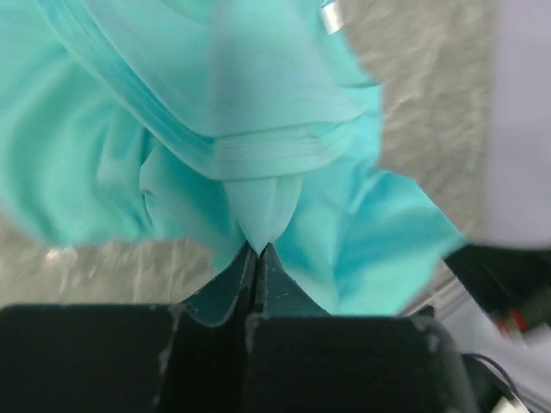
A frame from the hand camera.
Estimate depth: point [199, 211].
About 25.2cm from the camera.
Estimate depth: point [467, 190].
About 53.9cm from the camera.
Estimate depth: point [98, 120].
About 23.7cm from the camera.
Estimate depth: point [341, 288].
About 30.7cm from the camera.
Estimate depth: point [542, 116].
About 49.8cm from the camera.
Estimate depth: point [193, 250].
About 30.1cm from the camera.
